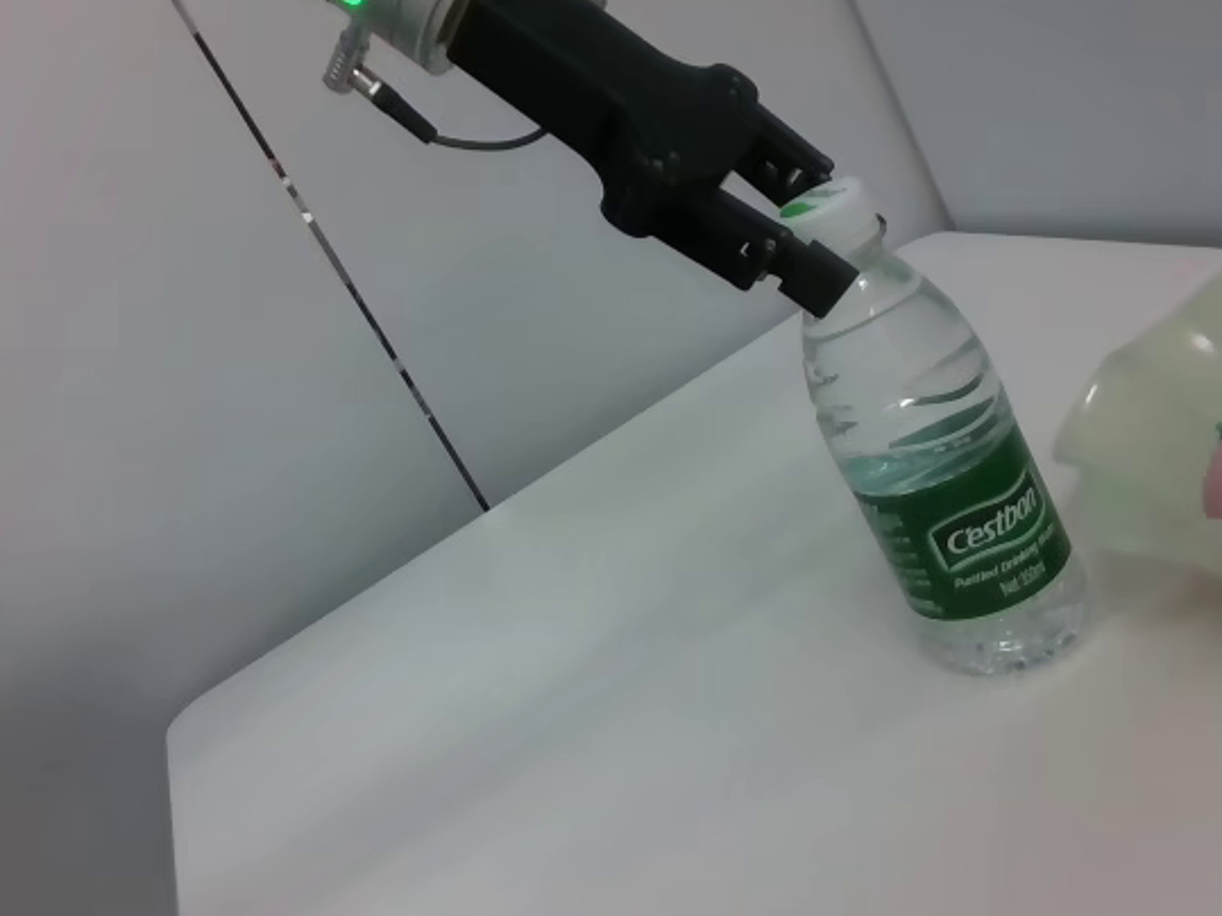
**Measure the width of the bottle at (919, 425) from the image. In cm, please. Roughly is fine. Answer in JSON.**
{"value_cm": 6}

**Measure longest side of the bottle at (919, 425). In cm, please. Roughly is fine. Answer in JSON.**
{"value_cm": 18}

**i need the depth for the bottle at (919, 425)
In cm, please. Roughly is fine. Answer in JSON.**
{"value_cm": 44}

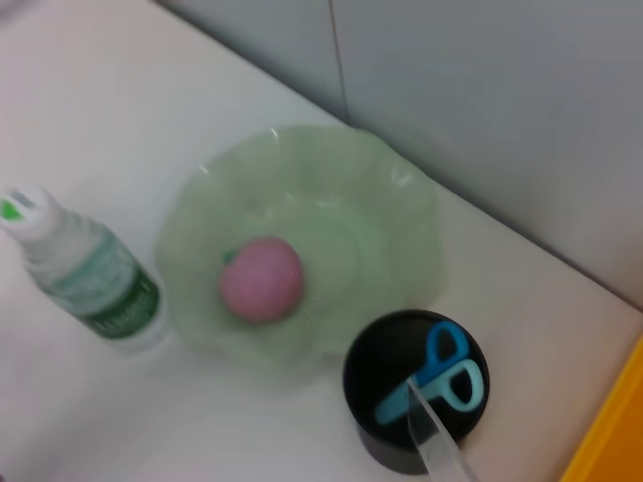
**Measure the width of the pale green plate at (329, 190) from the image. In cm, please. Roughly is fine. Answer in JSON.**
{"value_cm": 21}

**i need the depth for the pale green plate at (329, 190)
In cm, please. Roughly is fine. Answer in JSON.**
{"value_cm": 52}

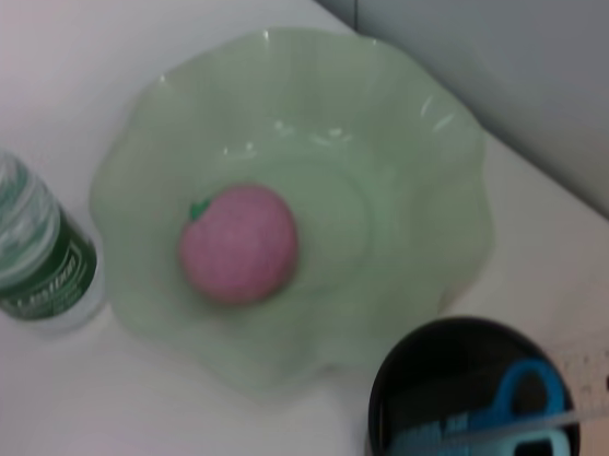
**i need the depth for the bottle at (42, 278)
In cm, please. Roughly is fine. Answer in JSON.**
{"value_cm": 32}

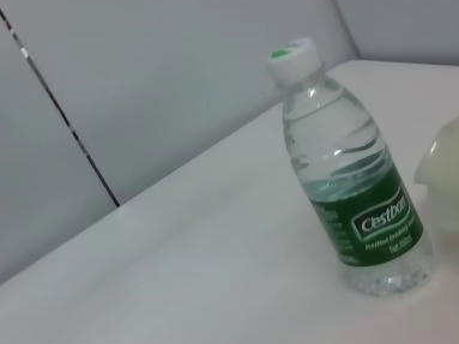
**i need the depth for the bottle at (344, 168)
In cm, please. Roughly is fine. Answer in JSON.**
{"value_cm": 45}

